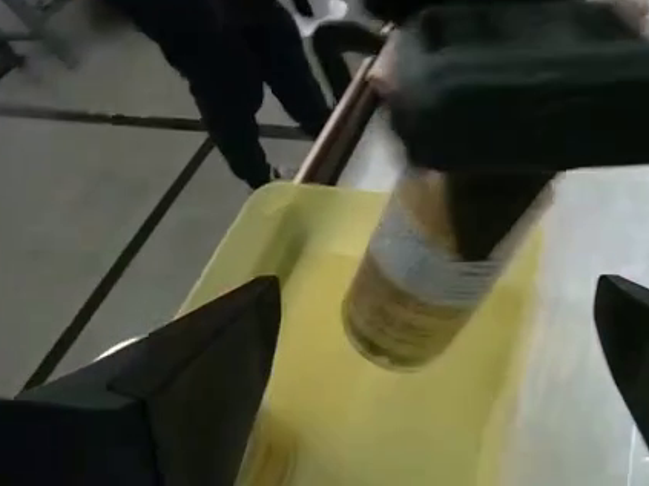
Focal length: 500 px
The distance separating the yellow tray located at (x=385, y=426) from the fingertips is 19cm.
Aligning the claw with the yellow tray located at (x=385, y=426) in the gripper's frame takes 2cm left and 15cm down.
